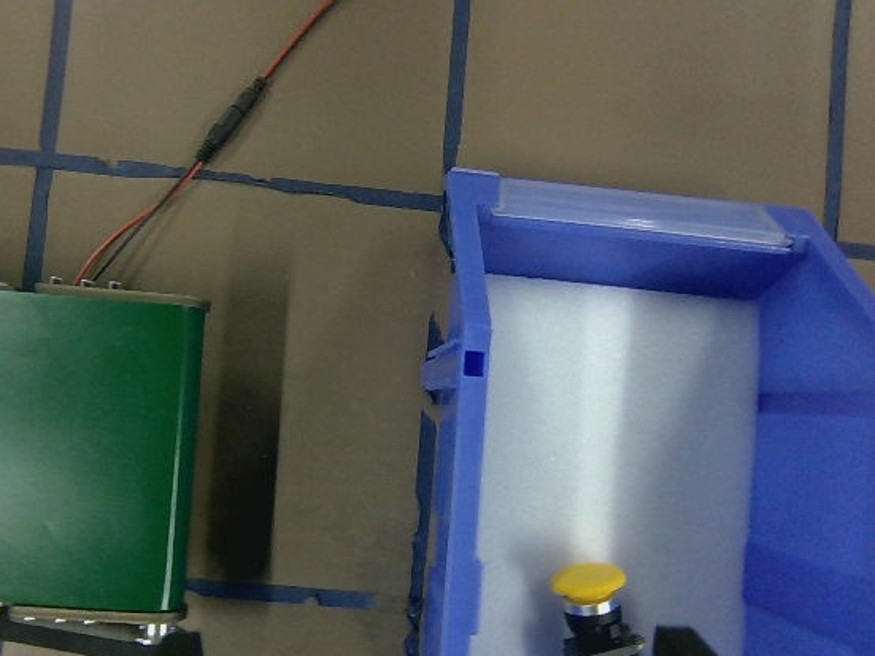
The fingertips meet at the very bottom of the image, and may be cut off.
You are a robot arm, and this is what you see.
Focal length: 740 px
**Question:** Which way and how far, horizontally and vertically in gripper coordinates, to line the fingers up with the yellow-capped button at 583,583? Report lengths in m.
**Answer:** 0.098 m right, 0.072 m down.

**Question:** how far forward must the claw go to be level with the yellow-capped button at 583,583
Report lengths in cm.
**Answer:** 21.7 cm.

